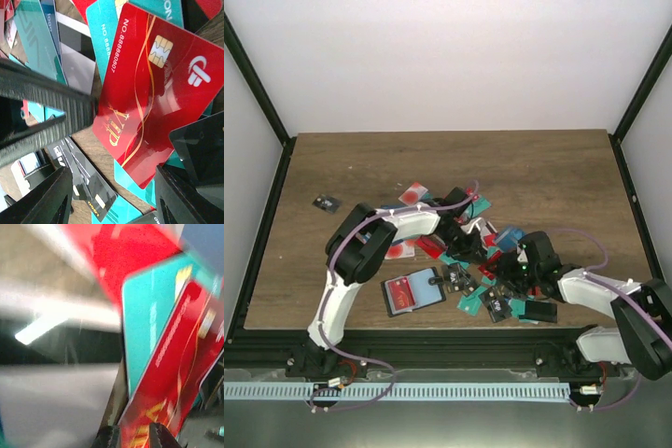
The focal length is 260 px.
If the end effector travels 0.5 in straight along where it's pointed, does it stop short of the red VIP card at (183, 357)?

Yes

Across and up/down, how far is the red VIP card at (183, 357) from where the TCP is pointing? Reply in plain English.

0.8 in to the right and 0.8 in up in the end effector's frame.

